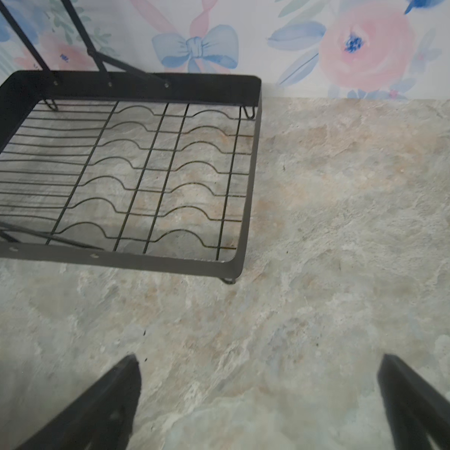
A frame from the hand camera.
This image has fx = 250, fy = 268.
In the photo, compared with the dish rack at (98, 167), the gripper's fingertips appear lower.
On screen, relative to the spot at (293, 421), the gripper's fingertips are higher.
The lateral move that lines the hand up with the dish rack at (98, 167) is 0.247 m to the left.
